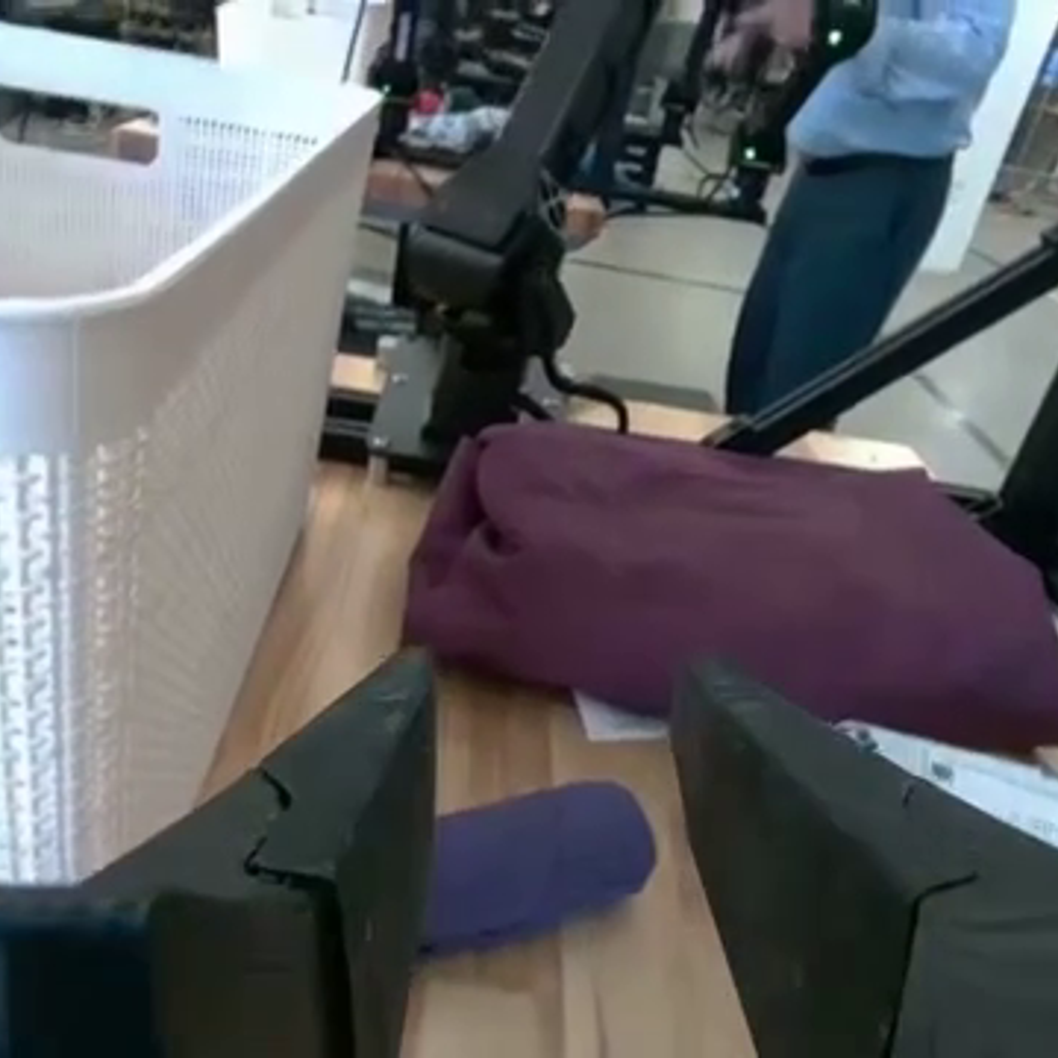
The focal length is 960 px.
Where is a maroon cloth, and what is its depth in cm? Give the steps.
Location: (627, 556)
Edges: (419, 544), (1054, 631)
Span in pixels = √((1054 − 419)² + (631 − 544)²) = 641 px
Real span ≈ 30.4 cm
Depth = focal length × real span ÷ span in pixels = 960 × 30.4 ÷ 641 = 45.5 cm
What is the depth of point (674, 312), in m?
3.725
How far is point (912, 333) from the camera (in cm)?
56.4
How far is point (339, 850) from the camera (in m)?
0.062
